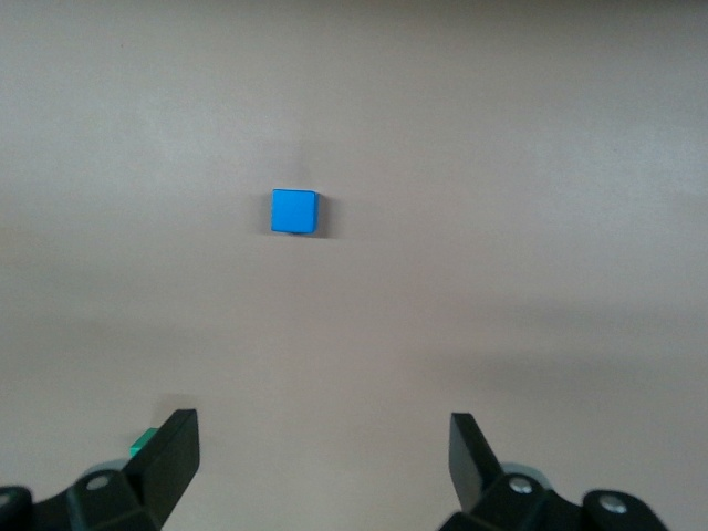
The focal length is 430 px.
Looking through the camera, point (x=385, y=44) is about 512 mm away.
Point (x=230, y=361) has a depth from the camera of 577 mm.
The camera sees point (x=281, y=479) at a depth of 598 mm.
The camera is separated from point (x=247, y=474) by 600 mm.
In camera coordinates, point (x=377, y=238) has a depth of 544 mm.
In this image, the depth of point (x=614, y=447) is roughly 568 mm.
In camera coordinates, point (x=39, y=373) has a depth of 593 mm.
